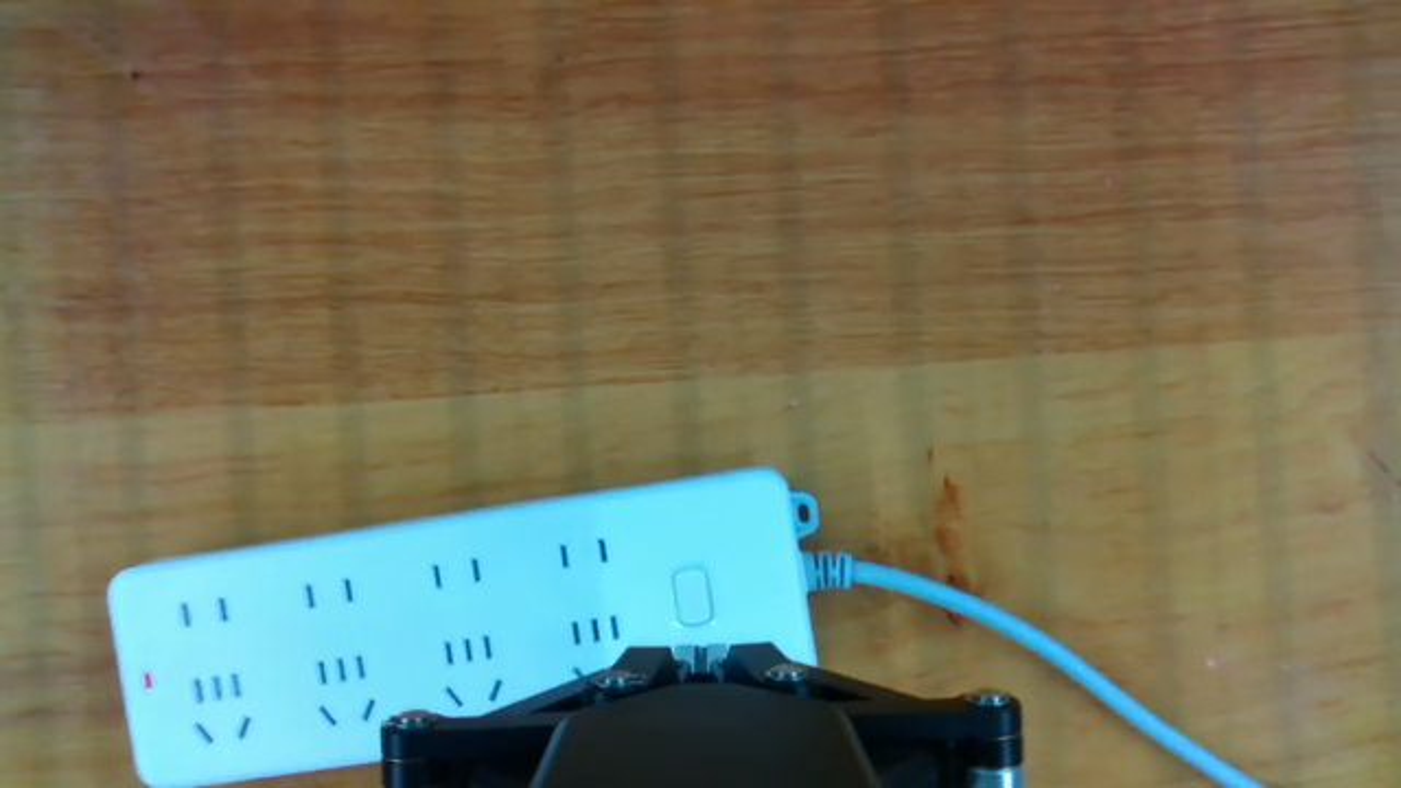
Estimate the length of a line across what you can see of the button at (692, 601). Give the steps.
Physical span: about 1.8 cm
Endpoints: (688, 569), (696, 625)
Span in the image = sqrt((696 - 688)^2 + (625 - 569)^2) = 57 px
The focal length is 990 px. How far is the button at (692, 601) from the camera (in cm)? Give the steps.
Distance from the camera = focal length * physical span / span in the image = 990 * 1.8 / 57 = 31.3 cm
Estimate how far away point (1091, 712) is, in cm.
34.4
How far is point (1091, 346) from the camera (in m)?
0.35
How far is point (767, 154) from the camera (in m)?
0.35
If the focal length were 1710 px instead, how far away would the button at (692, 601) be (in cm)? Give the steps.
Distance from the camera = focal length * physical span / span in the image = 1710 * 1.8 / 57 = 54.0 cm
